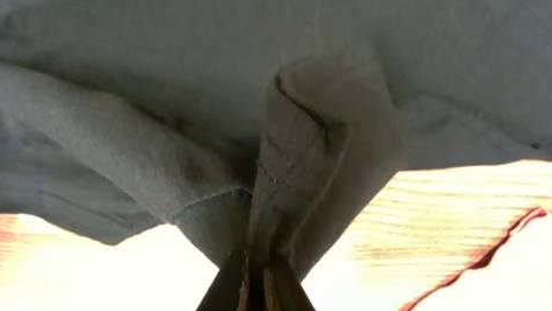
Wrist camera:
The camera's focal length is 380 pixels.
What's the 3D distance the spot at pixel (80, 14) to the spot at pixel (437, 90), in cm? 28.7 cm
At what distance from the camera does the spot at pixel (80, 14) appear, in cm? 29.7 cm
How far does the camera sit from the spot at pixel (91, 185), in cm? 31.7 cm
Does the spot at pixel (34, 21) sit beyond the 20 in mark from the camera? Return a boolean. false
